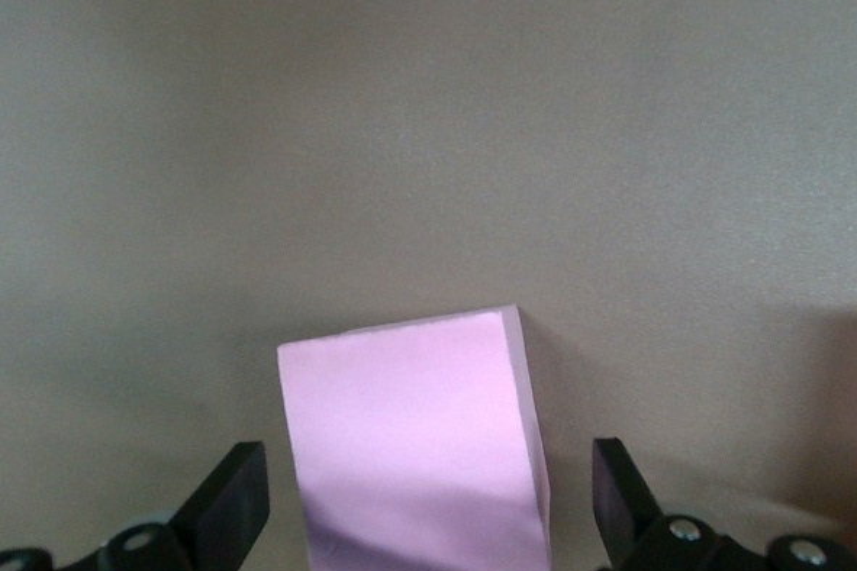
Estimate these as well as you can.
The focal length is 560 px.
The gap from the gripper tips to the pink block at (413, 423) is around 3.1 centimetres.
